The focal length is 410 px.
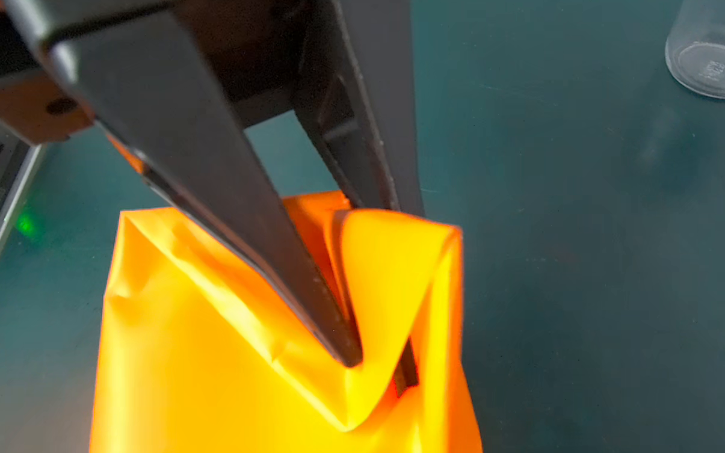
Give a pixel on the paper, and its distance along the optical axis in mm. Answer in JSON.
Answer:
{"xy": [218, 437], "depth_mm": 119}

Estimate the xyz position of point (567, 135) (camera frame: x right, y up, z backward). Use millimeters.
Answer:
(160, 66, -297)

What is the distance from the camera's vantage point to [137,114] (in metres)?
0.085

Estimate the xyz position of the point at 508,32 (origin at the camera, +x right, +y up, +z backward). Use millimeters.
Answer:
(139, 170, -373)

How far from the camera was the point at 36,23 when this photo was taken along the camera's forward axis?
7.9cm

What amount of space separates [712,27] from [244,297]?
13.24 inches

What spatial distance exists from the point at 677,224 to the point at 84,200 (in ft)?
1.499

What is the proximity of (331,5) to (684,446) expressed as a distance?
0.242 m

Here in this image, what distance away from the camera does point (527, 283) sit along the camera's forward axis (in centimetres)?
24.3

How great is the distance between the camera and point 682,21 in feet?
0.886

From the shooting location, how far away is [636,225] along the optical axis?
0.244 m

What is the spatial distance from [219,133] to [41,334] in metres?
0.309

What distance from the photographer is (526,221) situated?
26.7cm

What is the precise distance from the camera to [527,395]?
21.0 centimetres

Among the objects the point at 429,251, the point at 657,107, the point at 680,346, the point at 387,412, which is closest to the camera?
the point at 429,251

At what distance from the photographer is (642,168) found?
0.873 ft

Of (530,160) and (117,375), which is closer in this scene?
(117,375)

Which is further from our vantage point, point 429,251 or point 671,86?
point 671,86
